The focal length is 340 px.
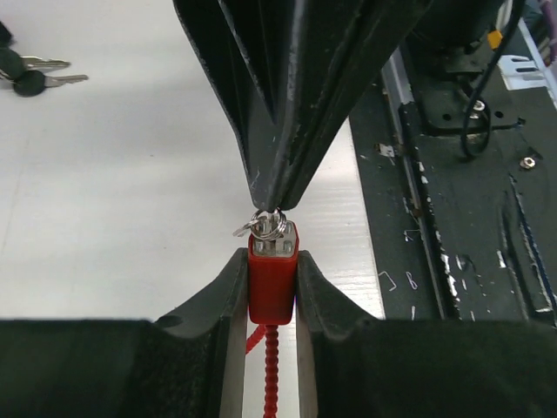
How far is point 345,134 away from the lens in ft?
0.826

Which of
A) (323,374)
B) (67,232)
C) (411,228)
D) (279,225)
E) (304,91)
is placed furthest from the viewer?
(411,228)

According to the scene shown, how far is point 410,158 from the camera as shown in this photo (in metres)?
0.254

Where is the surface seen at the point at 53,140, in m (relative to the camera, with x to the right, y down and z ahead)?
(-0.166, -0.054, 0.245)

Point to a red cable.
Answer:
[268,366]

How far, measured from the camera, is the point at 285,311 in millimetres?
127

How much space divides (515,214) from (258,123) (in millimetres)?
208

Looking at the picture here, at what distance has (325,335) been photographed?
61mm

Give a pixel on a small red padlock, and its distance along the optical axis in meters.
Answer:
[272,270], 0.120 meters

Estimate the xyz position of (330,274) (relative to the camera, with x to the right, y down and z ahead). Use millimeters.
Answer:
(31, 38, 214)

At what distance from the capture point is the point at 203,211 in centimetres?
22.7

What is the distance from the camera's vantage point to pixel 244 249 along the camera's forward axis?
0.147m

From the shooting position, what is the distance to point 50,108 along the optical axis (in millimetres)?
255

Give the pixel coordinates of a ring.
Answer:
(268,226)

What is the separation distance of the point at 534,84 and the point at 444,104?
0.281 feet

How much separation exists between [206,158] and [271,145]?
148 millimetres

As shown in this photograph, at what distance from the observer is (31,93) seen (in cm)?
25.7

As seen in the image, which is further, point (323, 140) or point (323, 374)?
point (323, 140)

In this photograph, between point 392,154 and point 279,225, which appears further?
point 392,154

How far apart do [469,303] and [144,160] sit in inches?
9.28
